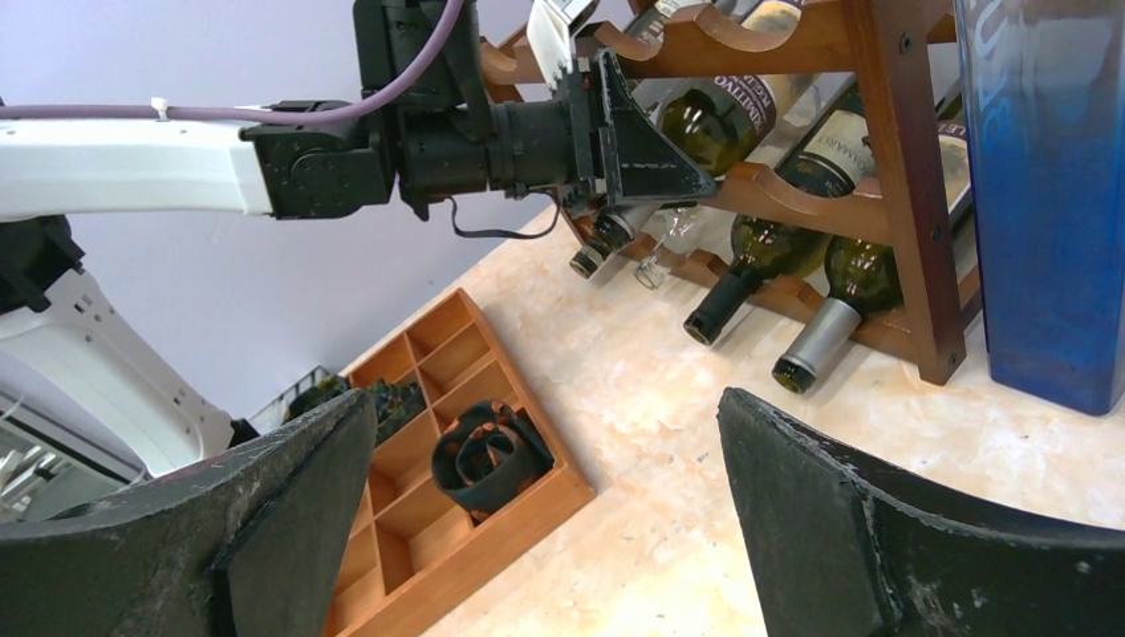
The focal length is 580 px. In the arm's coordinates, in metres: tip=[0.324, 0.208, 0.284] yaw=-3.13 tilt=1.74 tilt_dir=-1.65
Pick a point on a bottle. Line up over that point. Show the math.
Bottle: at (779, 248)
Going straight down, the gripper lands: below the image
Offset right in the image ~ 0.101 m
Offset up in the image ~ 0.299 m
Image right, in the arm's axes = (cos(yaw), sin(yaw)) = (cos(-3.13), sin(-3.13)) = (-1.000, -0.012)
Image up, in the arm's axes = (-sin(yaw), cos(yaw)) = (0.012, -1.000)
Move = offset right * image right + offset up * image up = 0.101 * (-1.000, -0.012) + 0.299 * (0.012, -1.000) = (-0.097, -0.300) m
Goal = tip + move = (0.324, 0.208) + (-0.097, -0.300) = (0.227, -0.092) m
Distance to move = sqrt((-0.097)**2 + (-0.300)**2) = 0.315 m
Lined up before the move (within 0.02 m)? 0.315 >= 0.02, so no
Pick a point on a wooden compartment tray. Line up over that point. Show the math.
Wooden compartment tray: at (399, 527)
Going straight down, the gripper lands: below the image
Offset right in the image ~ -0.287 m
Offset up in the image ~ 0.182 m
Image right, in the arm's axes = (cos(yaw), sin(yaw)) = (cos(-3.13), sin(-3.13)) = (-1.000, -0.012)
Image up, in the arm's axes = (-sin(yaw), cos(yaw)) = (0.012, -1.000)
Move = offset right * image right + offset up * image up = -0.287 * (-1.000, -0.012) + 0.182 * (0.012, -1.000) = (0.289, -0.179) m
Goal = tip + move = (0.324, 0.208) + (0.289, -0.179) = (0.613, 0.029) m
Distance to move = sqrt(0.289**2 + (-0.179)**2) = 0.340 m
Lined up before the move (within 0.02 m)? 0.340 >= 0.02, so no
